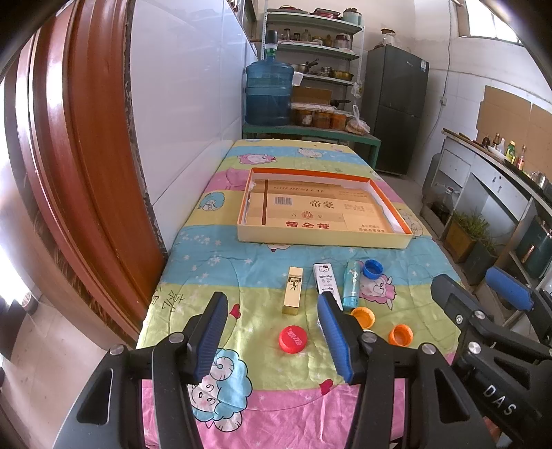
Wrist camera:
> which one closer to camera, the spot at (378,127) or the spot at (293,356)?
The spot at (293,356)
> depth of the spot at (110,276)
213 millimetres
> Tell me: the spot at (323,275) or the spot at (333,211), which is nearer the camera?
The spot at (323,275)
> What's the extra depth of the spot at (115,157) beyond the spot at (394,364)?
104 millimetres
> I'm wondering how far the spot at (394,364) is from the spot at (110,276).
298 millimetres
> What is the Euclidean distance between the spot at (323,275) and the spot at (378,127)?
2126 millimetres
